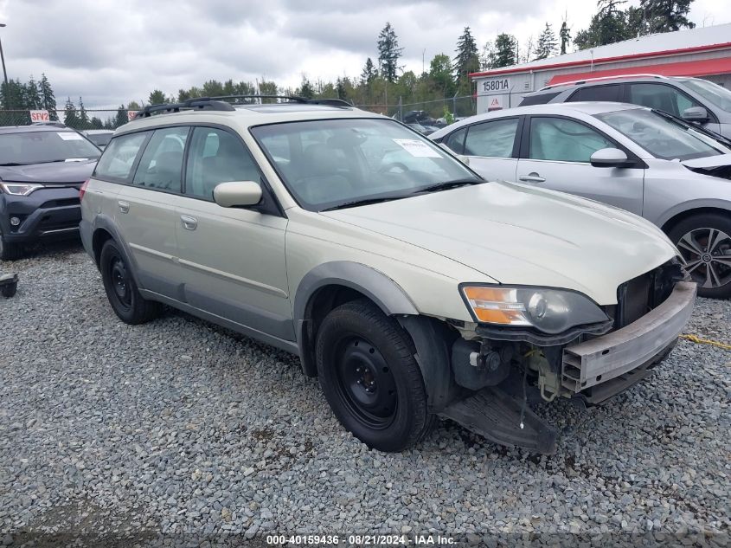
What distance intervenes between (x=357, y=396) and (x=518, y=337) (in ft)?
3.39

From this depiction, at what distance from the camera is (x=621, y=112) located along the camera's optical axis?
18.7 feet

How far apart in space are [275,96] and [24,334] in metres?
3.01

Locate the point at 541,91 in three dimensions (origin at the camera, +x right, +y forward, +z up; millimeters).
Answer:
(2478, 8383, 2564)

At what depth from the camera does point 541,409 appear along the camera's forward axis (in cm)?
332

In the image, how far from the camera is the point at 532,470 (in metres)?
2.86

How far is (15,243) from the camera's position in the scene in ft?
25.7

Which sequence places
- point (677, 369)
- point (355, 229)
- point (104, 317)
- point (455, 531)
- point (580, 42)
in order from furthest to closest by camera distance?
point (580, 42), point (104, 317), point (677, 369), point (355, 229), point (455, 531)

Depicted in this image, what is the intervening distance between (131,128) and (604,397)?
4.28 meters

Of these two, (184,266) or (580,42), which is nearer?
(184,266)

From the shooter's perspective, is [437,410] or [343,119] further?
[343,119]

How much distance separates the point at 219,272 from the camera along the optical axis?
3807mm

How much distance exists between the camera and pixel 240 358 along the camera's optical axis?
4.34 meters

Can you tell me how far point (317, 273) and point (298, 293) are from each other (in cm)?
22

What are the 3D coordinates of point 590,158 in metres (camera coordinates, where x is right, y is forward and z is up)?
(1.96, 5.19, 1.00)

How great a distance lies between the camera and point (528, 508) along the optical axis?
2.61 meters

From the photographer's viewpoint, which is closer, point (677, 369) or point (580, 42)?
point (677, 369)

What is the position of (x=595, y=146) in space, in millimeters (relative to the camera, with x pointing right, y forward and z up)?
(2093, 5430, 1157)

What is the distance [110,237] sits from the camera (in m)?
5.15

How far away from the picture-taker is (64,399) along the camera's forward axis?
3918 millimetres

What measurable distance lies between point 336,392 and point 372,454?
1.25 feet

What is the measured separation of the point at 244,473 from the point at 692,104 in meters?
7.22

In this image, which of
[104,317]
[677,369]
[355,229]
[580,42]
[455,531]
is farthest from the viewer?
[580,42]
